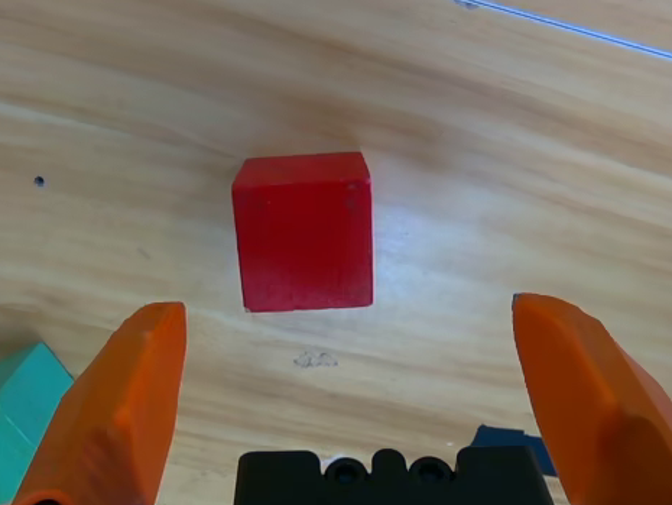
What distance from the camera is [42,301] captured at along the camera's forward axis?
214 mm

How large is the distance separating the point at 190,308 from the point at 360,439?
93 millimetres

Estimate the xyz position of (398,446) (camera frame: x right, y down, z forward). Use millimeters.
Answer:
(27, 85, 246)

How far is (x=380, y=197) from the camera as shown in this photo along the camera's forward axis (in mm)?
205

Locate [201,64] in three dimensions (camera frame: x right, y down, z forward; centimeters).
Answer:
(-4.4, -6.1, 18.6)

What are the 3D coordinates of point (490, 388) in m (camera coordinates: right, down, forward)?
(0.064, 0.057, 0.236)

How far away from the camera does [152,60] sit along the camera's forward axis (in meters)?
0.185

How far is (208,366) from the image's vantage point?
8.96 inches

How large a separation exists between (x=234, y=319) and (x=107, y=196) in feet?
0.214

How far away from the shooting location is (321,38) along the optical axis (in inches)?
7.29

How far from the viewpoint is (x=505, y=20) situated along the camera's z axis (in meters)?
0.186

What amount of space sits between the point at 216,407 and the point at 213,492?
4.8cm

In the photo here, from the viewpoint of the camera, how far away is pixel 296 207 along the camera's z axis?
0.163 metres

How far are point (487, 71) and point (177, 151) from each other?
107 millimetres

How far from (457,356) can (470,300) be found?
2.6cm

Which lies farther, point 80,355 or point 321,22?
point 80,355

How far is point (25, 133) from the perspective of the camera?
0.192 metres

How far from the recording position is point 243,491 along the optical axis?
0.073 meters

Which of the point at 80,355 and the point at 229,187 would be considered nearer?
the point at 229,187

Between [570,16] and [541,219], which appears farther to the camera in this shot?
[541,219]

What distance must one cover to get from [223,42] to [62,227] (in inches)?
3.47
